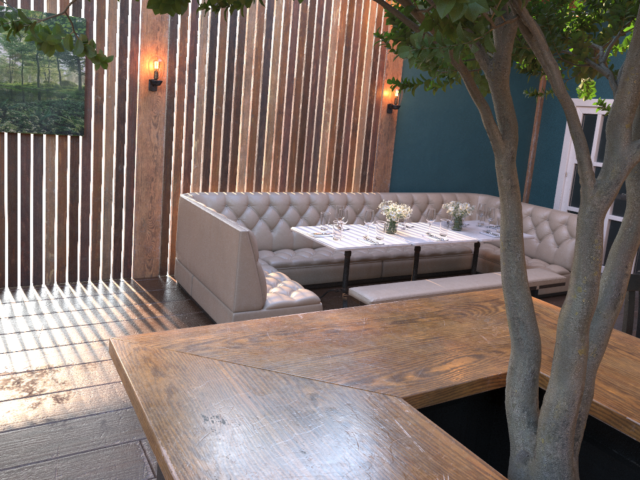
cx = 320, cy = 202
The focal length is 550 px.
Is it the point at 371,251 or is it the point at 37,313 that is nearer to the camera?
the point at 37,313

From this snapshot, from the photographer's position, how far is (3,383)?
3.25m

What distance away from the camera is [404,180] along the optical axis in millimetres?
6881

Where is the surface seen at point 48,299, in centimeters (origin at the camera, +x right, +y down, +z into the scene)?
(-227, 81, 462)

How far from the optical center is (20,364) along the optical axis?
350cm

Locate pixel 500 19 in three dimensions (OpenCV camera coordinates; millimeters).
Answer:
(425, -430, 1300)

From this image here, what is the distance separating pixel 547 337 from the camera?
6.53 ft

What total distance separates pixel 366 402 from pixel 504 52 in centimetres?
94

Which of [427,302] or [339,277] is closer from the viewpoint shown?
[427,302]

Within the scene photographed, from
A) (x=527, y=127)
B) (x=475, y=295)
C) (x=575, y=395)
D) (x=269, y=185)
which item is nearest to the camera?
(x=575, y=395)

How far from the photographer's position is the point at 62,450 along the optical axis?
269cm

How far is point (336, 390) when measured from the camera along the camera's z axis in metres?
1.48

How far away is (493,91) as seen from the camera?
53.1 inches

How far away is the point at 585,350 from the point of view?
124 cm

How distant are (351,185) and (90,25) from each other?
317 cm

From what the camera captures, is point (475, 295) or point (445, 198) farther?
point (445, 198)

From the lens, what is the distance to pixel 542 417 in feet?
4.31

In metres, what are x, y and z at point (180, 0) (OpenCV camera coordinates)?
(-0.25, -0.36, 1.00)

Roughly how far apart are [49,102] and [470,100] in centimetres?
497

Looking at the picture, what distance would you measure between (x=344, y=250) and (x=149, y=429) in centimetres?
326

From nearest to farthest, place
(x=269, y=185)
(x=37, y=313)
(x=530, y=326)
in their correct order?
1. (x=530, y=326)
2. (x=37, y=313)
3. (x=269, y=185)

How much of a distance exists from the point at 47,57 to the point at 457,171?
16.3ft

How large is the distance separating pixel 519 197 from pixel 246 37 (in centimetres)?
459
